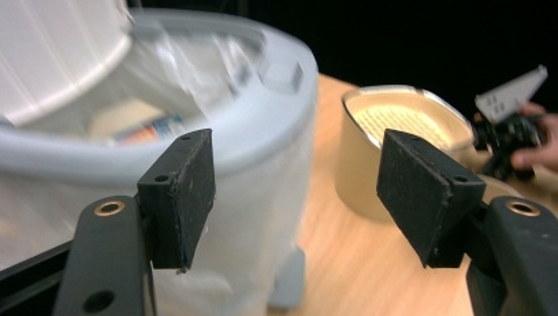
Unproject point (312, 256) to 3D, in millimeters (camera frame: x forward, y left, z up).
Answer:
(361, -41, -120)

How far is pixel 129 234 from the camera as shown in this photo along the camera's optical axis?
6.2 cm

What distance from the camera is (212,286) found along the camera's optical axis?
0.461 ft

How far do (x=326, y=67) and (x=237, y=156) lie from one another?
1368 millimetres

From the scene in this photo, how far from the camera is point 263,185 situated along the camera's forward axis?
13.1 cm

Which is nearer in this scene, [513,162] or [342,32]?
[513,162]

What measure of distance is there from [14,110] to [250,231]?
15.7cm

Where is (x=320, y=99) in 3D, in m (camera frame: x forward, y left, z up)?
(0.658, -0.092, 0.130)

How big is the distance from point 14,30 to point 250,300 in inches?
7.80

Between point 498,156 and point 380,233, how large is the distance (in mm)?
210

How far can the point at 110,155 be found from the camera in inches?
4.47

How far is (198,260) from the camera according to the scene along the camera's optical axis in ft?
0.444

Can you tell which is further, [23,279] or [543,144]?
[543,144]

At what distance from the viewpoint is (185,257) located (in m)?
0.078

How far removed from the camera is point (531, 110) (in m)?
0.396

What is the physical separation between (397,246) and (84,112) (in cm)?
36.9

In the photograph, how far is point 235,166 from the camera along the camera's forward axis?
0.392 feet

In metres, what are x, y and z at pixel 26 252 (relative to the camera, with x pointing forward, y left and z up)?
(0.149, 0.128, -0.048)

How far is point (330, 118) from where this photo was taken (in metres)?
0.601

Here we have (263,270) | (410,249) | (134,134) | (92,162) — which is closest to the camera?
(92,162)

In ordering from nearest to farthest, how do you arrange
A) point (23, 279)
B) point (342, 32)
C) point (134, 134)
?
point (23, 279)
point (134, 134)
point (342, 32)

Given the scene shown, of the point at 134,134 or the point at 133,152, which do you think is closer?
the point at 133,152

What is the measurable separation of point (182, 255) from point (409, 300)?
326mm
